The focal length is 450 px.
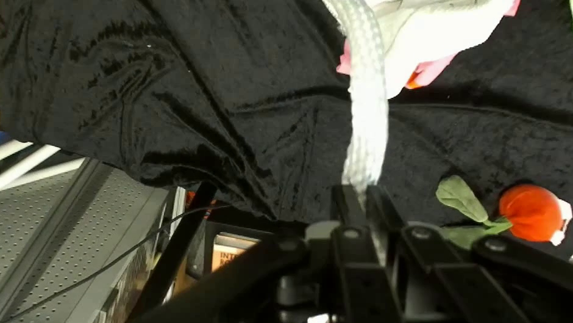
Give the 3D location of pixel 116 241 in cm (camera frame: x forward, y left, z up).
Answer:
(145.2, 55.5, -26.0)

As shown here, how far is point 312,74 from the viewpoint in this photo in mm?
635

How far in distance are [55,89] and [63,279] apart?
0.76m

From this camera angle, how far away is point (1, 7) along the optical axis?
0.64m

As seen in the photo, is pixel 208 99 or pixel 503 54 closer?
pixel 503 54

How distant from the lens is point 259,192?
738mm

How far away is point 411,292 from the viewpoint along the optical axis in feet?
0.40

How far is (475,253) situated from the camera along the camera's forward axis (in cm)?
12.1

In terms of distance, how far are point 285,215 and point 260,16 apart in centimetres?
33.2

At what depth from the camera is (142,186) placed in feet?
5.43

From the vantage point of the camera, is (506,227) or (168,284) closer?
(168,284)

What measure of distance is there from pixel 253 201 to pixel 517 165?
0.40m

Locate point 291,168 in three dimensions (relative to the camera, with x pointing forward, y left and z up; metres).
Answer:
(0.717, -0.007, -0.011)

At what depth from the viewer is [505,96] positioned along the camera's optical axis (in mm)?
616

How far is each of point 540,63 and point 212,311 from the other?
62.6 centimetres

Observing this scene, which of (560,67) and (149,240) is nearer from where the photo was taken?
(560,67)

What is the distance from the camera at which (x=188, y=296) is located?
0.10m
